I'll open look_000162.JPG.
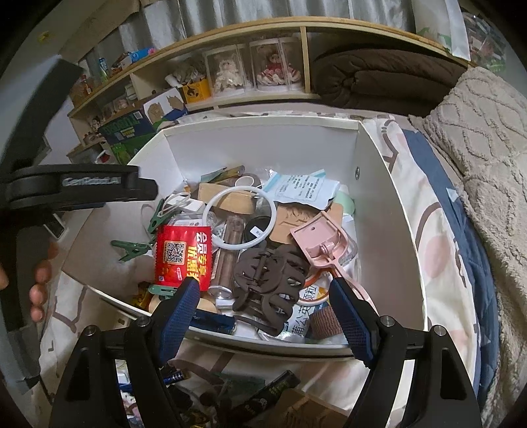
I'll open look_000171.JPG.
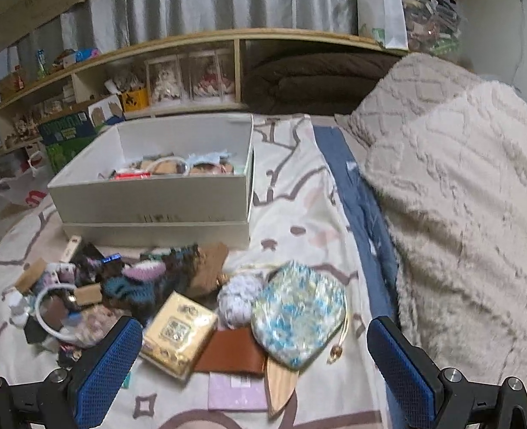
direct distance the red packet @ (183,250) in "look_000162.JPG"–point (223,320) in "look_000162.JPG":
0.08m.
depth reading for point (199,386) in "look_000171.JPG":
0.21m.
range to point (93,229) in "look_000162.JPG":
0.17m.
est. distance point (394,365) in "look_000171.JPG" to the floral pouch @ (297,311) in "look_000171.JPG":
0.17m.
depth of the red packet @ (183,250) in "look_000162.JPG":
0.19m.
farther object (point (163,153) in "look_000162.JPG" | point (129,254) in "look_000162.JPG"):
Point (163,153) in "look_000162.JPG".
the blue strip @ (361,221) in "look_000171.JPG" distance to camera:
0.41m.
